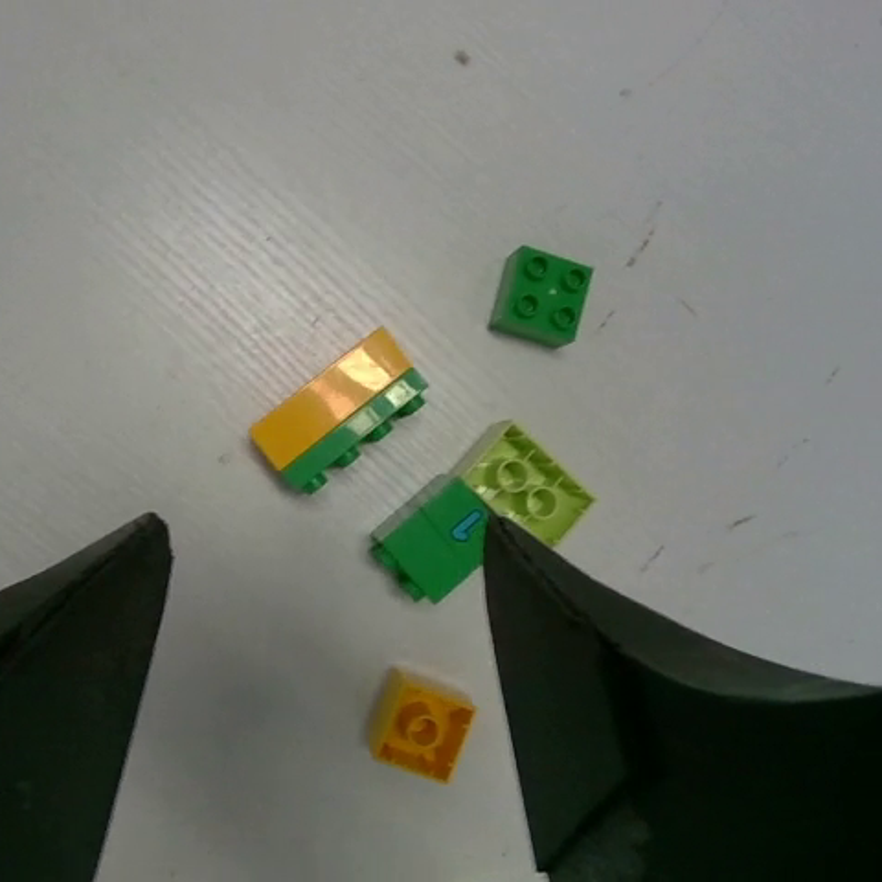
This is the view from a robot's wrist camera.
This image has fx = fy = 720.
If objects were handed over in order from the top of the image to the bottom, which of the orange brick located at (423, 723) or the small dark green brick located at (539, 296) would be handed over last? the orange brick
If this image were a map with north pointing down, which of the small dark green brick located at (539, 296) or the orange brick located at (423, 723) would lie further north? the orange brick
